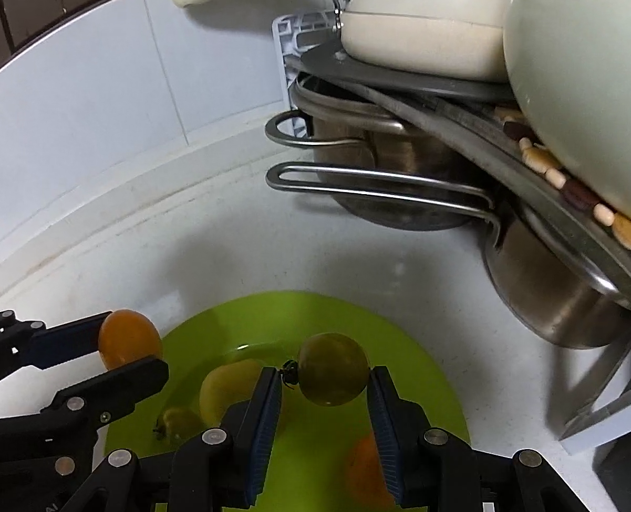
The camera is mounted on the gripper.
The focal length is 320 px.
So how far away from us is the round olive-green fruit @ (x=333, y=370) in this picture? Estimated at 4.1 inches.
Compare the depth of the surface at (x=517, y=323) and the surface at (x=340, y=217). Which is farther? The surface at (x=340, y=217).
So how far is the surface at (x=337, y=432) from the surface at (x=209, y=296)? Looks like 5.7 inches.
